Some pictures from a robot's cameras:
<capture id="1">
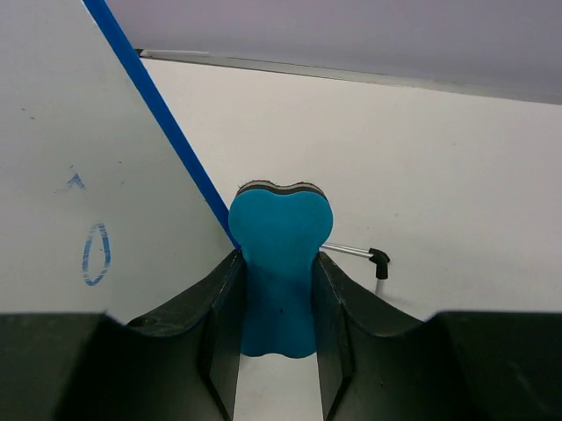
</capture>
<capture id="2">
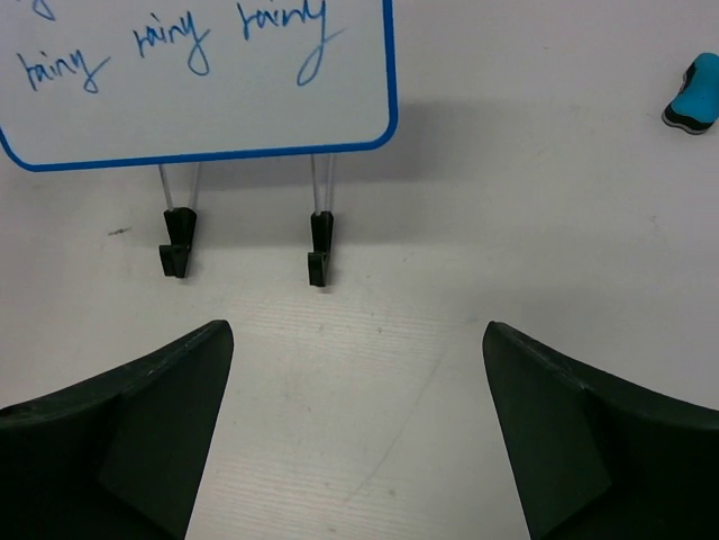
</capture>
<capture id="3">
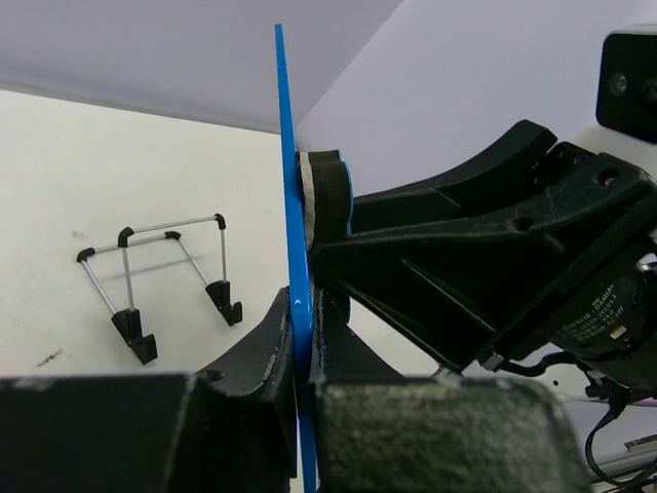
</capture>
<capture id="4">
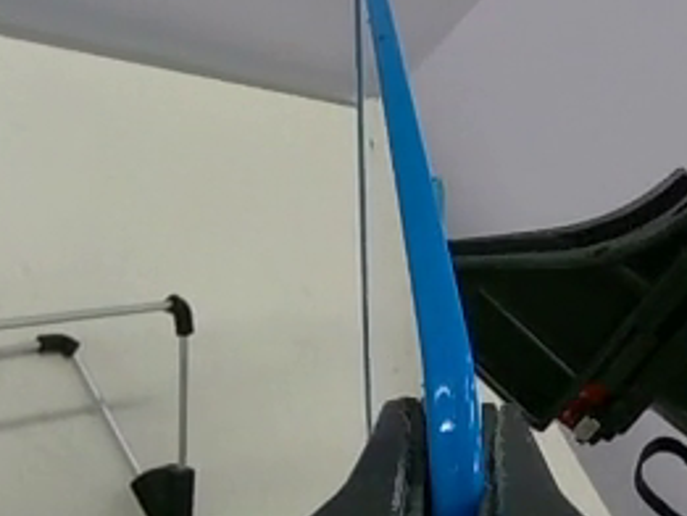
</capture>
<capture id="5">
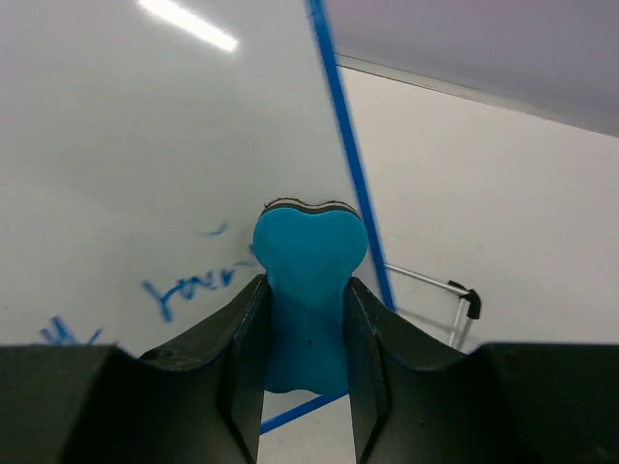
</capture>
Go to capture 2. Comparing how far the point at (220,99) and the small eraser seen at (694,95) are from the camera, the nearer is the point at (220,99).
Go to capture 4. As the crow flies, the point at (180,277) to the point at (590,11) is 513 mm.
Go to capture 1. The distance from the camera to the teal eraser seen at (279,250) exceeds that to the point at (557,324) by 94 mm.
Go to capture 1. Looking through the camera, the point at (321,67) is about 603 mm away.
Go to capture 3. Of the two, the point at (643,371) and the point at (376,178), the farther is the point at (376,178).
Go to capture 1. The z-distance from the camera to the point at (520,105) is 461 mm.
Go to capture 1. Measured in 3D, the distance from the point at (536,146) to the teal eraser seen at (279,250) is 449 mm.
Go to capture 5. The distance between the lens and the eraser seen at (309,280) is 127 mm.
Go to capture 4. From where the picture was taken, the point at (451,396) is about 117 mm away.
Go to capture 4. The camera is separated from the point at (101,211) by 769 mm.
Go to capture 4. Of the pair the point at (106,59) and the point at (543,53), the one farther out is the point at (543,53).
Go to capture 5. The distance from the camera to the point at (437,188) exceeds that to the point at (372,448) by 406 mm.
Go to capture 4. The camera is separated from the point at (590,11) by 1028 mm.
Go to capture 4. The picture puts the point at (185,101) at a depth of 926 mm.
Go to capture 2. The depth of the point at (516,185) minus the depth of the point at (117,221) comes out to -63 mm.
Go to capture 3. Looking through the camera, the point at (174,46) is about 707 mm away.
